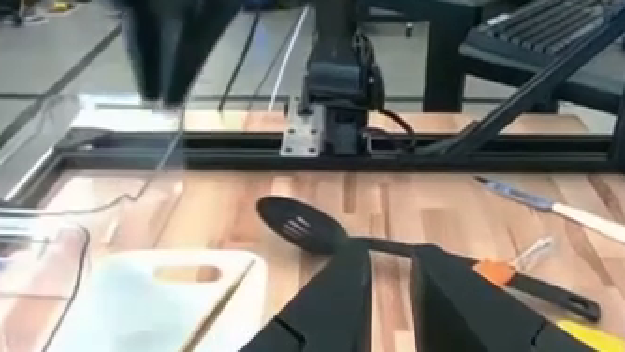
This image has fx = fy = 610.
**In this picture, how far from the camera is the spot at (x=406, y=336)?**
53 cm

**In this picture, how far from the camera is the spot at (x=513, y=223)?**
67 cm

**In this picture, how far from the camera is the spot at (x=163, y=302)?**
52 cm

